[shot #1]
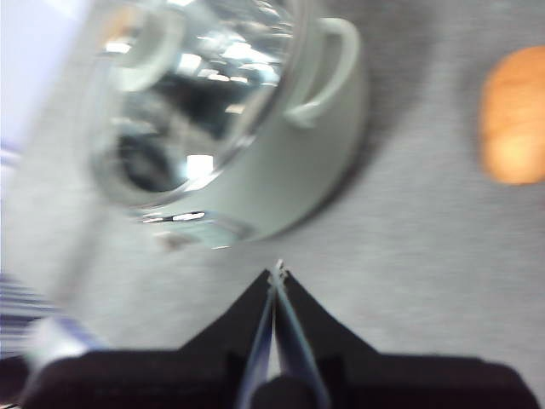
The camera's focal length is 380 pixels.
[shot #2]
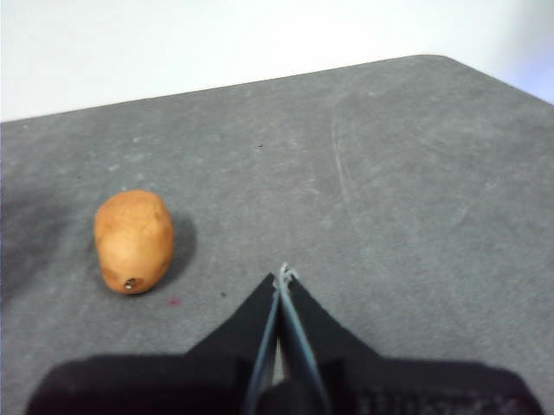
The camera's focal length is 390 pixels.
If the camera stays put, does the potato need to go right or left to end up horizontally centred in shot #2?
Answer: right
